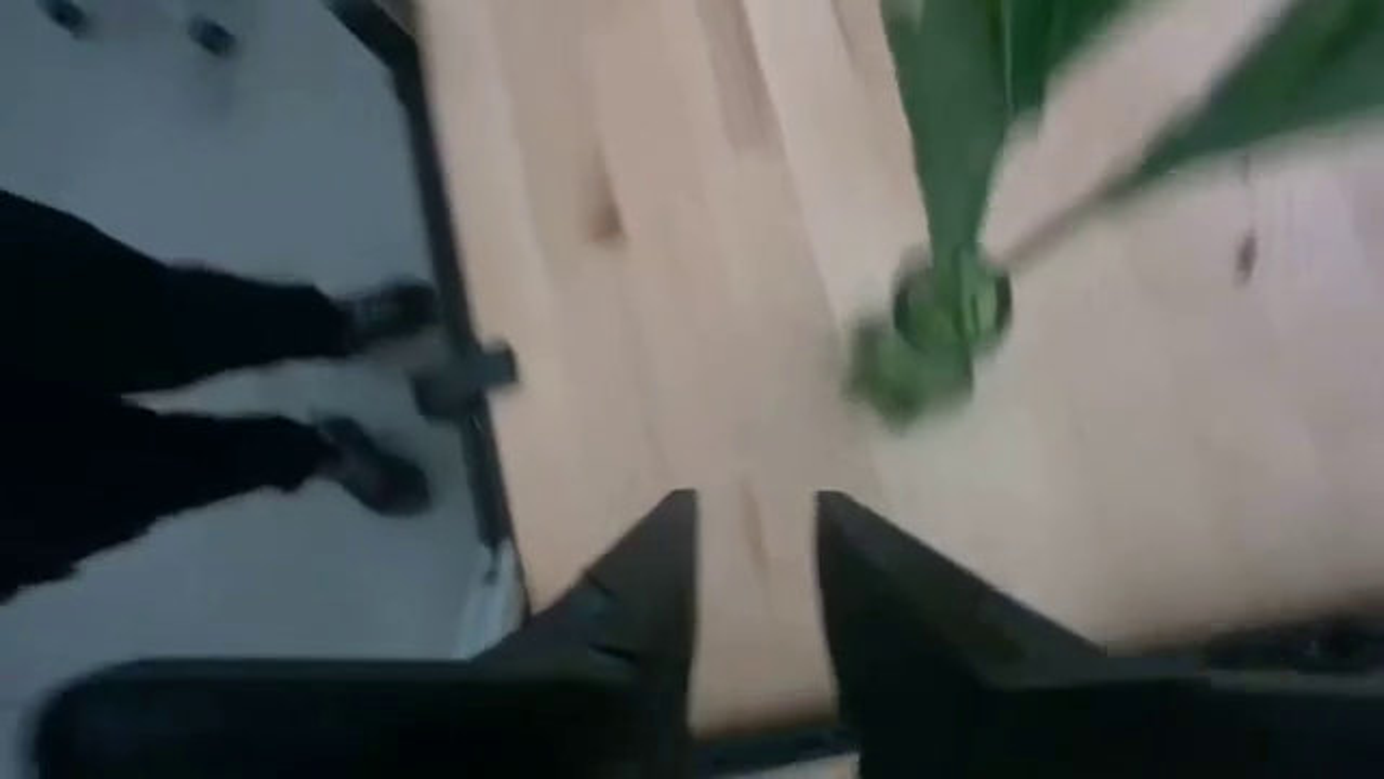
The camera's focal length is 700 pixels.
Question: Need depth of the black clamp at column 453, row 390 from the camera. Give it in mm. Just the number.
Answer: 374

